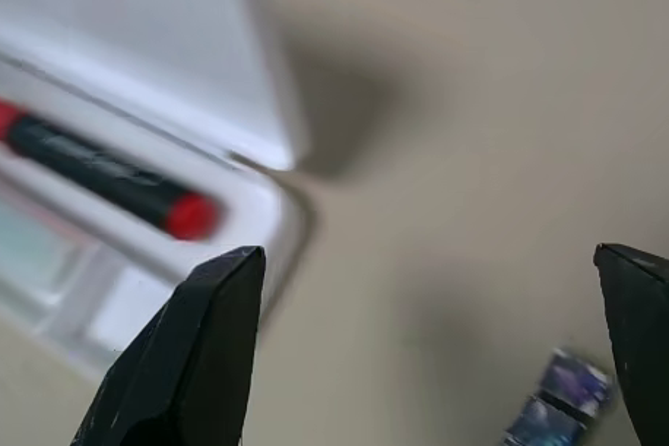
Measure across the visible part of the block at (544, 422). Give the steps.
Actual size ≈ 1.8 cm
Opposite edges: (522, 408), (580, 445)
Size in the image = √((580 − 522)² + (445 − 408)²) = 69 px
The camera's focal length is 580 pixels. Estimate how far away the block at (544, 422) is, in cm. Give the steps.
Distance from the camera = focal length × actual size / size in the image = 580 × 1.8 / 69 = 15.1 cm
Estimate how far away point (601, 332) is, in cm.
17.0
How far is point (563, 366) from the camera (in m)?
0.161
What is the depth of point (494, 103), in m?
0.198
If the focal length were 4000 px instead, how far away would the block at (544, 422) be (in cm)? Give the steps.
Distance from the camera = focal length × actual size / size in the image = 4000 × 1.8 / 69 = 104.3 cm
